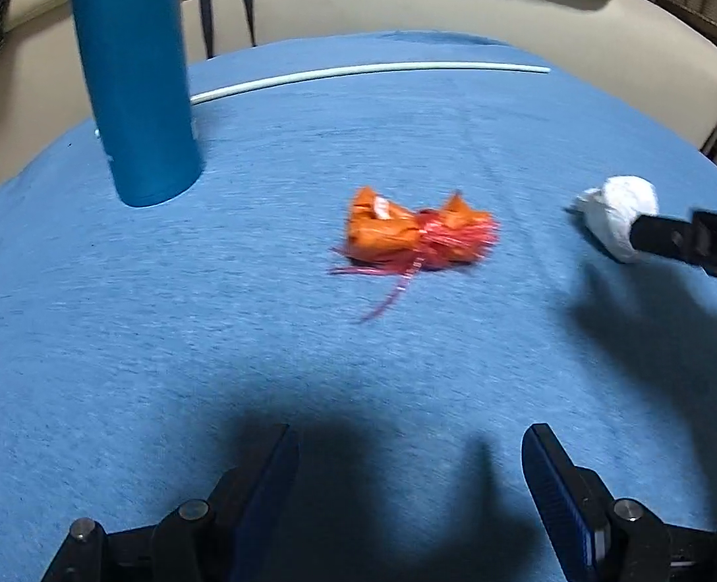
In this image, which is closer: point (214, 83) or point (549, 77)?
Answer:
point (214, 83)
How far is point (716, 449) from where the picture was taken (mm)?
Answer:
133 mm
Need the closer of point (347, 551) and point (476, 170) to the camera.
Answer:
point (347, 551)
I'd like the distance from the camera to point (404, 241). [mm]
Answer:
182 mm
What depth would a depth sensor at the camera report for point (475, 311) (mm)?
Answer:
185 mm
